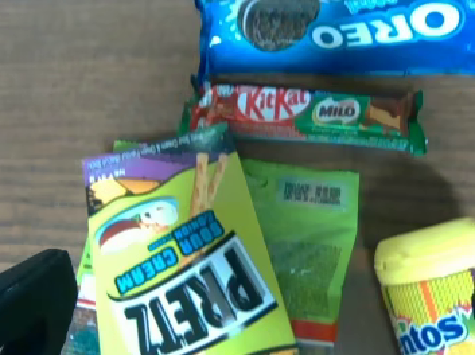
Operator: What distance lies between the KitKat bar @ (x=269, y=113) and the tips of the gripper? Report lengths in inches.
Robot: Close to 6.0 in.
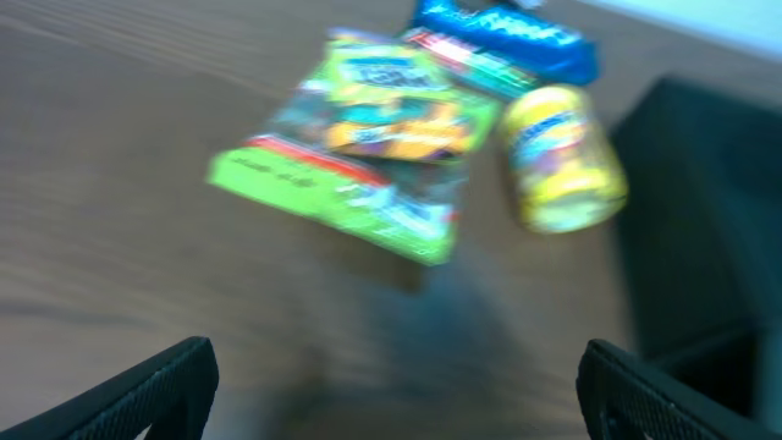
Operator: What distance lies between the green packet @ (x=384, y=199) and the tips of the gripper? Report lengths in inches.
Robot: Close to 5.4 in.
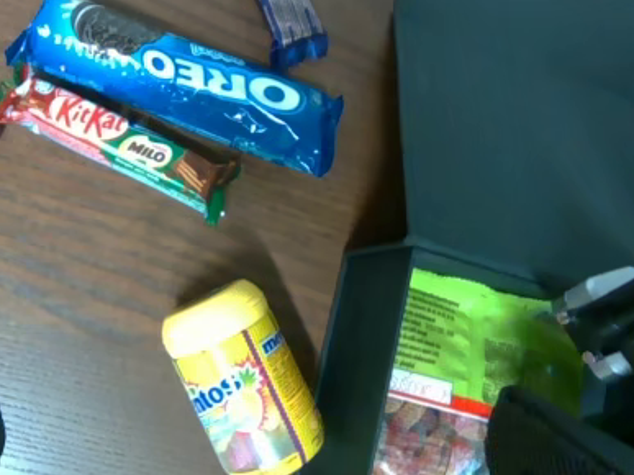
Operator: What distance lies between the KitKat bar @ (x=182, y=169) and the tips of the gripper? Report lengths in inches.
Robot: Close to 8.3 in.
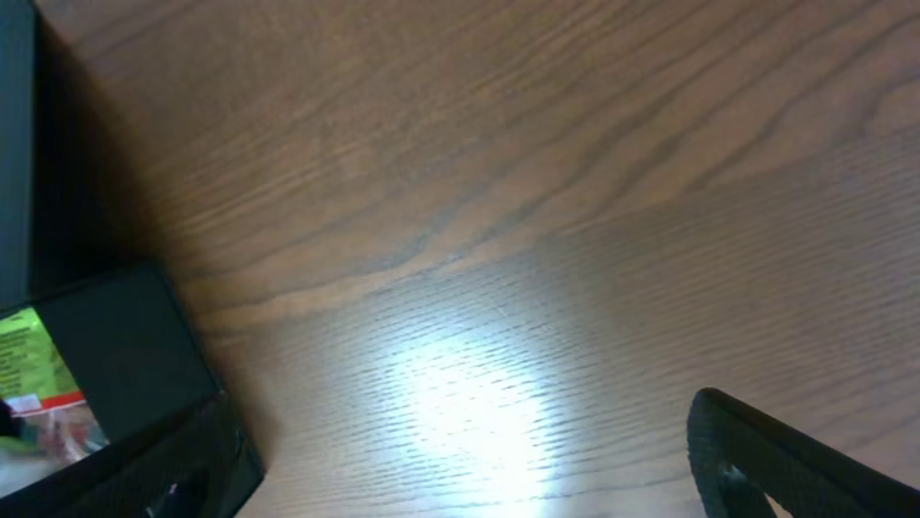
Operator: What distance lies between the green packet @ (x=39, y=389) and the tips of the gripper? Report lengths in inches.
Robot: Close to 15.5 in.
